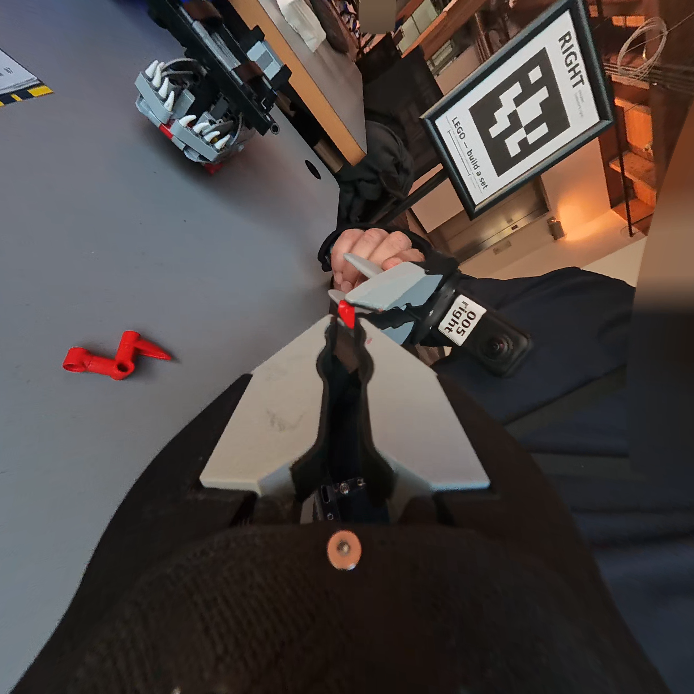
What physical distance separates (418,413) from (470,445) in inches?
0.60

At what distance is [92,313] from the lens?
0.139m

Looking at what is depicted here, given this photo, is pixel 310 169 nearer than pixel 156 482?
No

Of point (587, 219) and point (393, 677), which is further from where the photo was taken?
point (587, 219)

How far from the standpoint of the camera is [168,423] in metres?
0.144

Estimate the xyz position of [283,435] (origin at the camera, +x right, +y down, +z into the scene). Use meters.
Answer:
(-0.016, 0.023, 0.075)

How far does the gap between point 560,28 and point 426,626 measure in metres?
0.867

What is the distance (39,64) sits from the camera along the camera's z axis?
17.5cm

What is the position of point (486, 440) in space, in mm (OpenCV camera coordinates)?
(35, 24, 74)

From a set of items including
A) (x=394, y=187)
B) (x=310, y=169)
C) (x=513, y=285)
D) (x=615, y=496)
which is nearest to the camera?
(x=615, y=496)

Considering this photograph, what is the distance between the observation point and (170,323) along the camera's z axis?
0.551 ft

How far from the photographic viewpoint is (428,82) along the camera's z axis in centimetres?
118.1

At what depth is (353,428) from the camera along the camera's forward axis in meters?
0.330

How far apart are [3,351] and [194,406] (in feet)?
0.243

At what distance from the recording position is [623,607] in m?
0.188

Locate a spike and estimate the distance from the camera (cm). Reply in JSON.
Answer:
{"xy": [127, 353], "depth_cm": 13.7}

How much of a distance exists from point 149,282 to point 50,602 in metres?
0.142

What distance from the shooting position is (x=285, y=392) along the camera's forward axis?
8.8 cm
